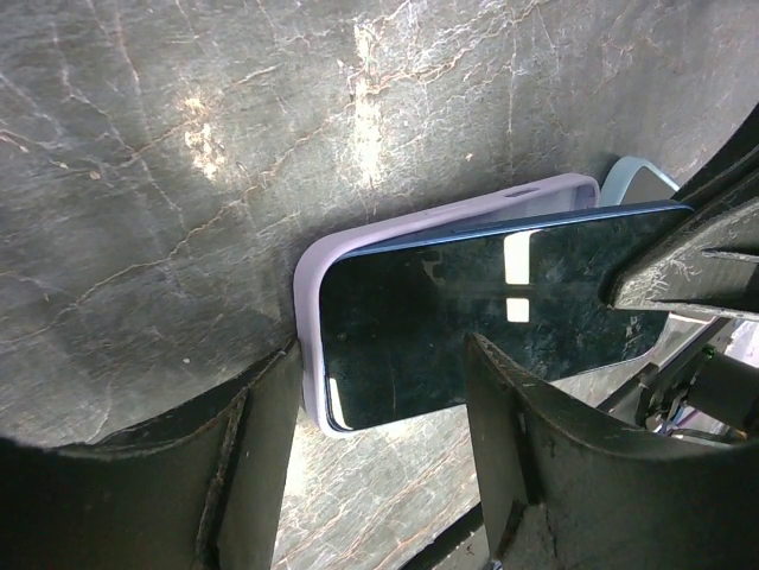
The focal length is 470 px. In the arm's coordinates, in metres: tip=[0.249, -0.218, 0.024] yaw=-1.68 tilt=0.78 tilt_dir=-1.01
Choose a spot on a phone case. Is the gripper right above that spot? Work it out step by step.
Phone case: at (330, 248)
Where the gripper would land: (375, 341)
Offset right in the image ~ -0.012 m
Offset up in the image ~ 0.032 m
Image right, in the arm's axes = (cos(yaw), sin(yaw)) = (cos(-1.68), sin(-1.68)) = (-0.109, -0.994)
Image up, in the arm's axes = (-sin(yaw), cos(yaw)) = (0.994, -0.109)
Move = offset right * image right + offset up * image up = -0.012 * (-0.109, -0.994) + 0.032 * (0.994, -0.109) = (0.033, 0.008) m
Goal = tip + move = (0.249, -0.218) + (0.033, 0.008) = (0.282, -0.210) m
Length of the move = sqrt(0.033**2 + 0.008**2) = 0.034 m
Lined up (within 0.02 m)? 0.034 >= 0.02, so no
